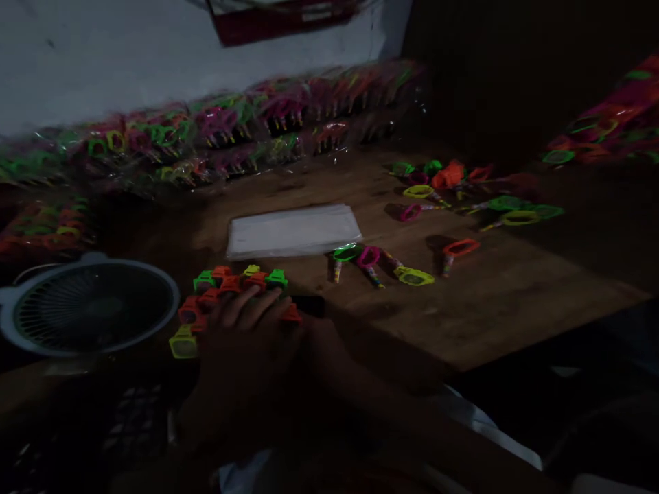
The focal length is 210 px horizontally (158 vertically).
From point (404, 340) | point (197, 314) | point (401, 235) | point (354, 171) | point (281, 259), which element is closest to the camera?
point (197, 314)

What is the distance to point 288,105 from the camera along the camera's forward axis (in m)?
0.49

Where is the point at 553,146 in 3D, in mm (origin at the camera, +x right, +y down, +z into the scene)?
(516, -314, 577)

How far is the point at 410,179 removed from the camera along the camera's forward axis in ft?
1.82

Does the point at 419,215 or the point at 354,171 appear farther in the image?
the point at 354,171

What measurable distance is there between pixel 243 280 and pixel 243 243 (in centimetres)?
16.7

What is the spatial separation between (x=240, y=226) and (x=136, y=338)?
1.064ft

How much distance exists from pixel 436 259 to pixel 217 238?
1.494 feet

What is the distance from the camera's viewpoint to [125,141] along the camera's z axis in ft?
1.30

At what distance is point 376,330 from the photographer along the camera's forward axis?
1.131ft

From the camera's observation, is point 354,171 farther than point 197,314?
Yes

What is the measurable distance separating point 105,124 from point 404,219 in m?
0.71

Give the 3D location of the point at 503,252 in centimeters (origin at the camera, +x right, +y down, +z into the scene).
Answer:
(31.0, 1.2, 44.0)

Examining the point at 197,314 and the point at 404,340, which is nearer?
the point at 197,314

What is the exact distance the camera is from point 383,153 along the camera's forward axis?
0.66 meters

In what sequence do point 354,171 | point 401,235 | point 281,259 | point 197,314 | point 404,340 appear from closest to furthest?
point 197,314
point 404,340
point 281,259
point 401,235
point 354,171

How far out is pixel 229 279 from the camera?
0.911ft

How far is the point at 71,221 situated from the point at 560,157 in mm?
1111

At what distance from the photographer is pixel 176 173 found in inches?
20.23

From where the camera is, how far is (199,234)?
475 mm

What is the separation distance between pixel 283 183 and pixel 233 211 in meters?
0.18

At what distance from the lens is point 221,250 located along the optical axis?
0.44 m

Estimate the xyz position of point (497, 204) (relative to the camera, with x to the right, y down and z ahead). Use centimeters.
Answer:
(31.9, -11.1, 46.5)
